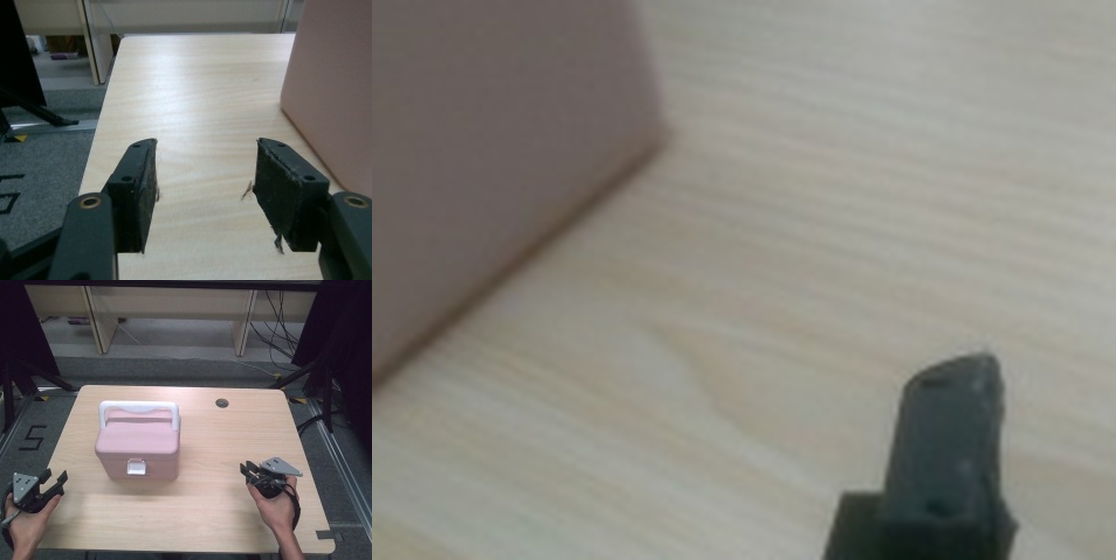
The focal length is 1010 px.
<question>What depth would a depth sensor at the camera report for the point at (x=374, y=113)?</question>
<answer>Approximately 23.4 centimeters.</answer>
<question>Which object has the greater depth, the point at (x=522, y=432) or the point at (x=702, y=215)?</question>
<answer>The point at (x=702, y=215).</answer>
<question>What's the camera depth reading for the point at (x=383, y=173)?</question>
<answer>Approximately 24.0 centimeters.</answer>
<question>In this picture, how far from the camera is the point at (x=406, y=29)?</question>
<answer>Approximately 23.4 centimeters.</answer>
